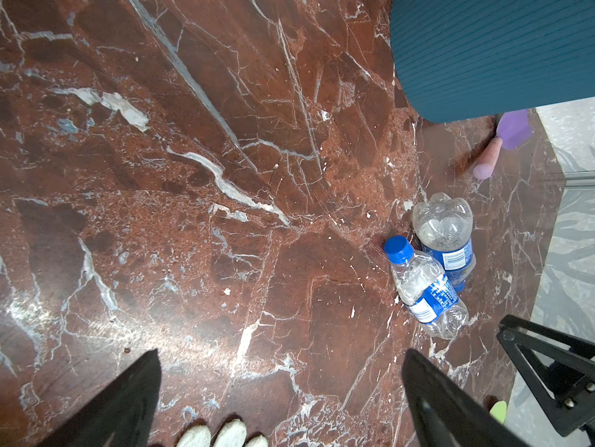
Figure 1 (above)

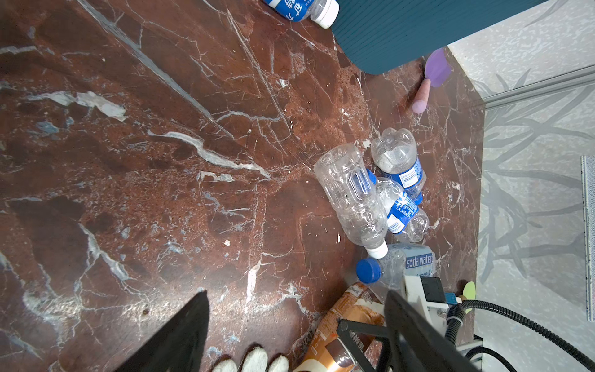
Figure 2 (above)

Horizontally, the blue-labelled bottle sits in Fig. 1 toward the right.
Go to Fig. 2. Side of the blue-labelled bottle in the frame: right.
